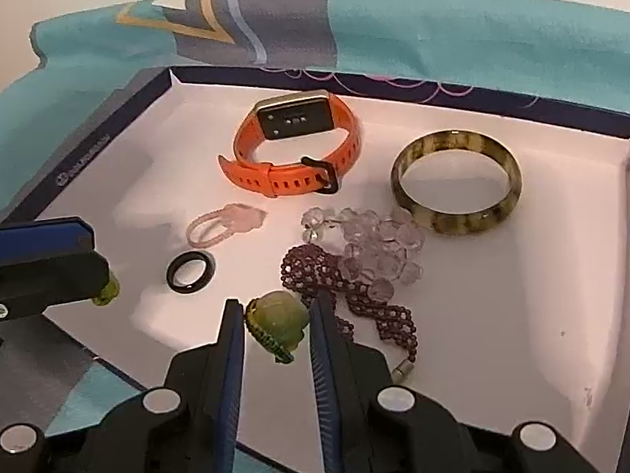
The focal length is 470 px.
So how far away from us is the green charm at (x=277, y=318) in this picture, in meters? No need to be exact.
0.13 m or so.
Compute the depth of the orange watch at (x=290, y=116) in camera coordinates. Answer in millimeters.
256 mm, roughly.
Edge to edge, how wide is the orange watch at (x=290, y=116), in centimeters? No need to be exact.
I'd put it at 7 cm.
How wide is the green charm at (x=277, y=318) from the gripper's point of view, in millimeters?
Around 17 mm, I'd say.
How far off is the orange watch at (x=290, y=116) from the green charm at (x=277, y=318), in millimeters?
Looks like 152 mm.
